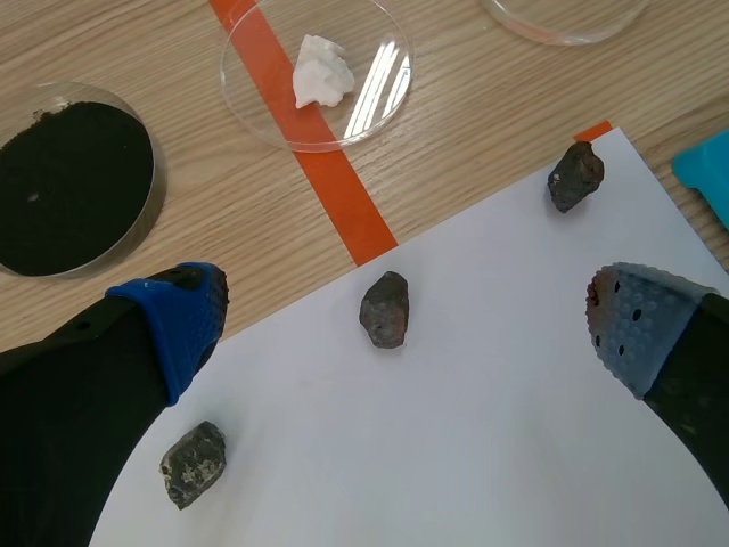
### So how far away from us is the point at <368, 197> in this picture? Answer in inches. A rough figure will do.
8

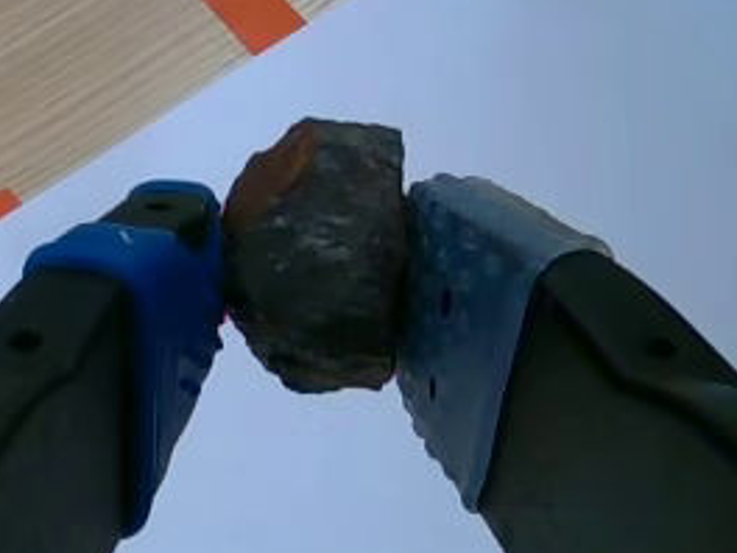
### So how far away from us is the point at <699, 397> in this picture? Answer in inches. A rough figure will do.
4

